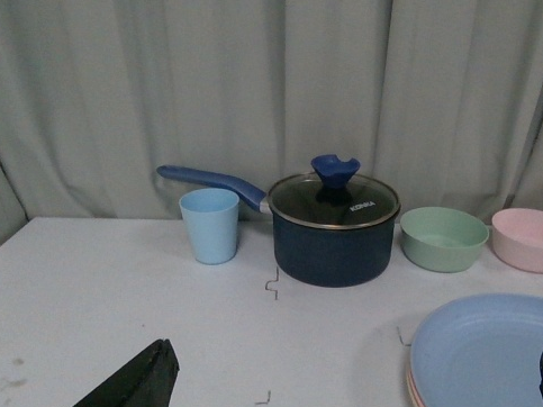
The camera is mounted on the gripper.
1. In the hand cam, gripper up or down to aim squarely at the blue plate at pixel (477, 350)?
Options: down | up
down
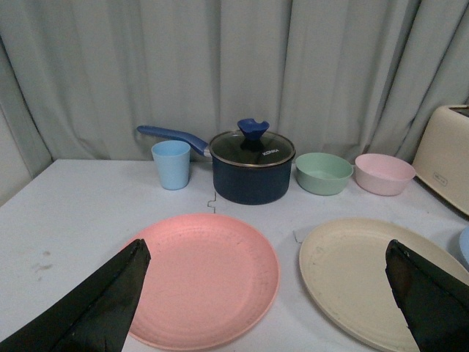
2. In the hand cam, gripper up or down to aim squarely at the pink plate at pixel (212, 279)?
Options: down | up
down
